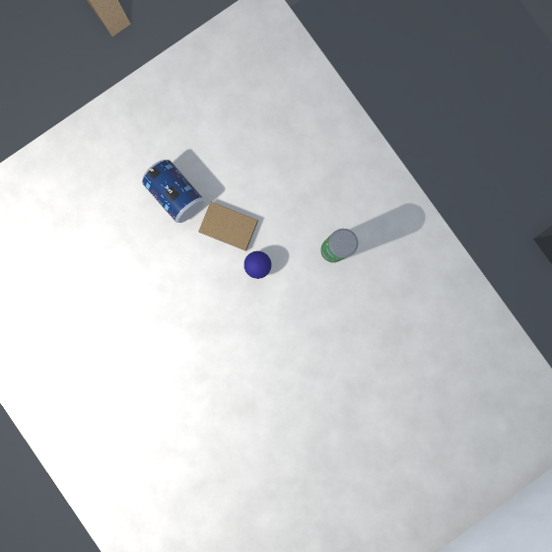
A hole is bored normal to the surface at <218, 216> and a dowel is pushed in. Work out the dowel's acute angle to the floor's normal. approx. 0 deg
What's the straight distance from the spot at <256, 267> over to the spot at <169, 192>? approx. 22.3 centimeters
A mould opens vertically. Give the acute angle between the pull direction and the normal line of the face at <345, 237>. approx. 1 deg
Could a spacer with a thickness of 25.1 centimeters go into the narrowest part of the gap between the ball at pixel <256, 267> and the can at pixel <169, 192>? no
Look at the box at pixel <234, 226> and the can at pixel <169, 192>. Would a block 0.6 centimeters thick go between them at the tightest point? yes
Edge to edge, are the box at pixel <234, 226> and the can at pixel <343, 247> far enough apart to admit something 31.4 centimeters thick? no
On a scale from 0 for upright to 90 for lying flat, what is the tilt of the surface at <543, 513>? approx. 0 deg
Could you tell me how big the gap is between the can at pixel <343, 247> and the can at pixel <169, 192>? approx. 25.8 centimeters
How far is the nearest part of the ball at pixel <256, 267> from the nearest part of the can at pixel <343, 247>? approx. 10.7 centimeters
